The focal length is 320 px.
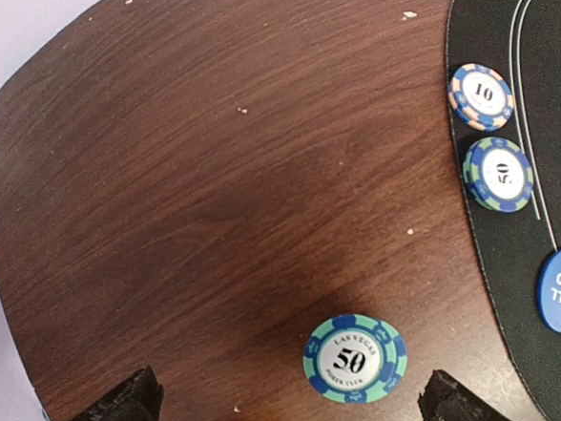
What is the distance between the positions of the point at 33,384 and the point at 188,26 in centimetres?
28.0

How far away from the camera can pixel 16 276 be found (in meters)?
0.179

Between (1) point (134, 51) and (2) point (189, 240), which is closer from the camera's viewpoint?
(2) point (189, 240)

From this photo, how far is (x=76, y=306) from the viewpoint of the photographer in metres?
0.168

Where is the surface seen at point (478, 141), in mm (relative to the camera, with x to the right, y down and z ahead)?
(106, -38, 147)

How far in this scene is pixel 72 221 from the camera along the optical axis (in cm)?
17.8

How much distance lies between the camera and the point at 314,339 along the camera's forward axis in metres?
0.127

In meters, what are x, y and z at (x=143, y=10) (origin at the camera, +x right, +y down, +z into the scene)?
(-0.106, -0.156, 0.202)

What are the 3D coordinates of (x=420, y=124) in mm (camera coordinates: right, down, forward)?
(76, -47, 160)

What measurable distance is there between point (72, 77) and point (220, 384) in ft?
0.788

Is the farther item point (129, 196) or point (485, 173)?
point (129, 196)

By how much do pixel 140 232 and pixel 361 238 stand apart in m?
0.120

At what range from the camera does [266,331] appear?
0.499 ft

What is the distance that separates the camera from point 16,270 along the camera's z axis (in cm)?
18.0

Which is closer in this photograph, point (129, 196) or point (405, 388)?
point (405, 388)

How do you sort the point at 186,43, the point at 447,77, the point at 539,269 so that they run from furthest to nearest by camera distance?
the point at 186,43 > the point at 447,77 > the point at 539,269

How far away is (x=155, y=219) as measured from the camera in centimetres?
17.0

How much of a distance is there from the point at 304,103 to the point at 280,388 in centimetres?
15.1

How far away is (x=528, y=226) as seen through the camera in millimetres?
140

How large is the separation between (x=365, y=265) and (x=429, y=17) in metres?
0.166

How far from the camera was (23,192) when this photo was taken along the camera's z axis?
0.623 feet

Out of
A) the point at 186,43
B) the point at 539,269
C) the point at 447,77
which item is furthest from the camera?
the point at 186,43

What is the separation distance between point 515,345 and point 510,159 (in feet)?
0.327
